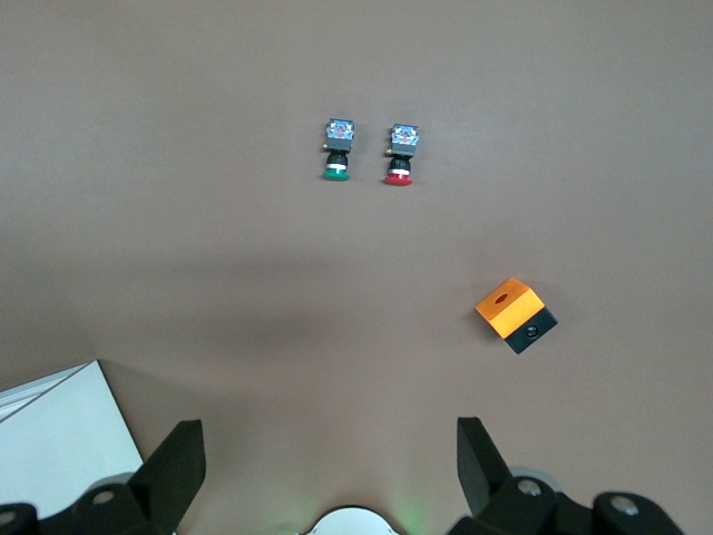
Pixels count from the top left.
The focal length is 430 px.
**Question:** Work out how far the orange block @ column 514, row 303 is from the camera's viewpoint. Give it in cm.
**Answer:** 57.5

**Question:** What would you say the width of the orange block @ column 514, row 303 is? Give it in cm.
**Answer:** 7.1

